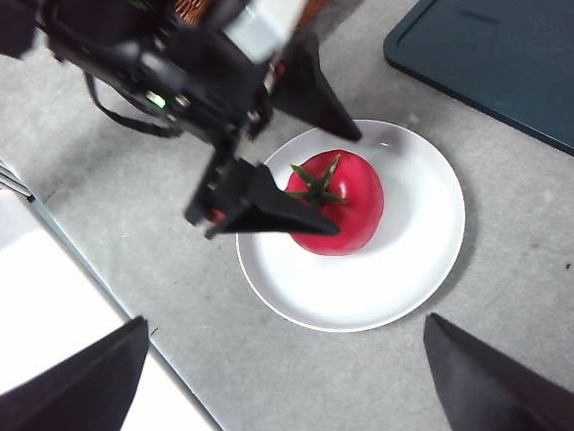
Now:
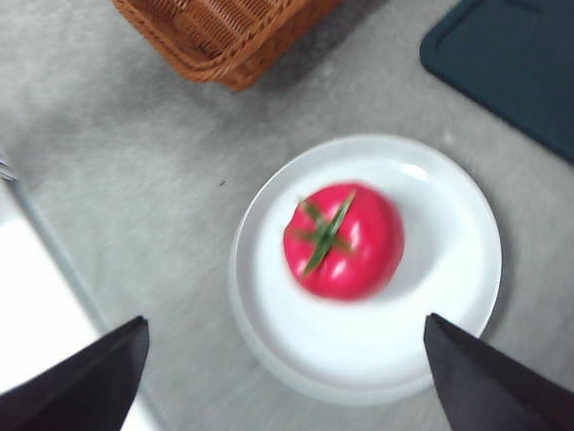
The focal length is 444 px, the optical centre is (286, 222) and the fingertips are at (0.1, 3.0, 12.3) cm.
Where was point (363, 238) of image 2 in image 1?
[349, 189]
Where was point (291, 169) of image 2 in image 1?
[282, 153]
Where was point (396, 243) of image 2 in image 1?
[377, 198]
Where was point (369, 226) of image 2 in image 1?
[353, 180]
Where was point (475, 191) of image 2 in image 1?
[439, 157]
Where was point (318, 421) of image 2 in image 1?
[322, 362]
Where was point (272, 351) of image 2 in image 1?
[277, 309]
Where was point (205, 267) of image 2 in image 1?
[211, 247]
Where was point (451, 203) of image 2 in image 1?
[419, 169]
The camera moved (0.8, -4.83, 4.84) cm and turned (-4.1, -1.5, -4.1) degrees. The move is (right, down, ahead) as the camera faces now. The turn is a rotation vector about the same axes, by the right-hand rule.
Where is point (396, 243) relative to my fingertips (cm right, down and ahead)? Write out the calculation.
Same point in image 1: (377, 198)
Lens distortion: small
Corrected for the turn = (377, 198) rotated by (4.1, 1.5, 4.1) degrees = (392, 173)
Shift in y = 173 − 243 = -70 px
Pixels from centre = 173 − 222 = -49 px
Depth = (focal length × move down − pixels from centre × move ahead) ÷ shift = (444 × (-4.83) − (-49) × 4.84) ÷ (-70) = (-2144.52 − (-237.16)) ÷ (-70) = -1907.36 ÷ (-70) = 27.2 cm
Right of the camera = (x − centre x) × depth ÷ focal length = (396 − 286) × 27.2 ÷ 444 = 6.7 cm
Down from the camera = (y − centre y) × depth ÷ focal length = (243 − 222) × 27.2 ÷ 444 = 1.3 cm
Offset = (right, down, depth) − fingertips = (6.7, 1.3, 27.2) − (0.1, 3.0, 12.3) = (6.6, -1.7, 14.9) cm
Would closing now pinch that exact spot? no
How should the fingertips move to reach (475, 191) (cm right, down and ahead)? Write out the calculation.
Same point in image 1: (439, 157)
Lens distortion: small
Corrected for the turn = (439, 157) rotated by (4.1, 1.5, 4.1) degrees = (460, 135)
Shift in y = 135 − 191 = -56 px
Pixels from centre = 135 − 222 = -87 px
Depth = (focal length × move down − pixels from centre × move ahead) ÷ shift = (444 × (-4.83) − (-87) × 4.84) ÷ (-56) = (-2144.52 − (-421.08)) ÷ (-56) = -1723.44 ÷ (-56) = 30.8 cm
Right of the camera = (x − centre x) × depth ÷ focal length = (475 − 286) × 30.8 ÷ 444 = 13.1 cm
Down from the camera = (y − centre y) × depth ÷ focal length = (191 − 222) × 30.8 ÷ 444 = -2.2 cm
Offset = (right, down, depth) − fingertips = (13.1, -2.2, 30.8) − (0.1, 3.0, 12.3) = (13.0, -5.2, 18.5) cm
Would closing now pinch that exact spot? no
